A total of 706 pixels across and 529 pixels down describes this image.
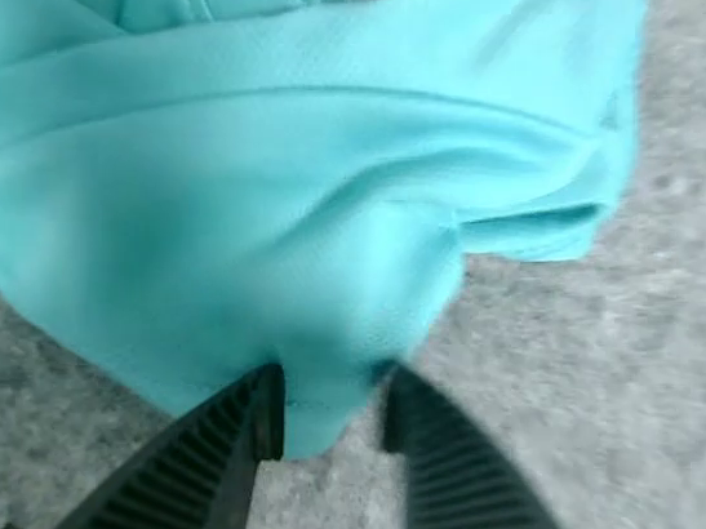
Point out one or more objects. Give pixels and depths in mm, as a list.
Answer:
- teal cloth (254, 204): 135 mm

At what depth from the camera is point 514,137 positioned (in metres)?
0.136

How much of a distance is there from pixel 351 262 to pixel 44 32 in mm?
87

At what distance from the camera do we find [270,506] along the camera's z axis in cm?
14.0

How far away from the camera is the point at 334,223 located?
0.133 metres

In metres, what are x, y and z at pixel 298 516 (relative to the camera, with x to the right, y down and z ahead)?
(-0.013, 0.061, 0.139)

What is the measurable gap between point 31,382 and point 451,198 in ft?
0.380

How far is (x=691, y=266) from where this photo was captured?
0.478 ft

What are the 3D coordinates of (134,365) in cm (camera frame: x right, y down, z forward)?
(-5.1, 2.4, 13.7)

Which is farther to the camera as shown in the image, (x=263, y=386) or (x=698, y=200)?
(x=698, y=200)

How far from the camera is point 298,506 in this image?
0.459ft

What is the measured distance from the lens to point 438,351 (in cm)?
14.4

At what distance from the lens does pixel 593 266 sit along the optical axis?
0.482ft

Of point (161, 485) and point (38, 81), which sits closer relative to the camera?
point (161, 485)

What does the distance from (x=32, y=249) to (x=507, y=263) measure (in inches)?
4.44

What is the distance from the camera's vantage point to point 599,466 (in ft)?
0.452

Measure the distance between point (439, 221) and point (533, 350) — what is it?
4.0 cm

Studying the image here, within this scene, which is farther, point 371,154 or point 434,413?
point 371,154
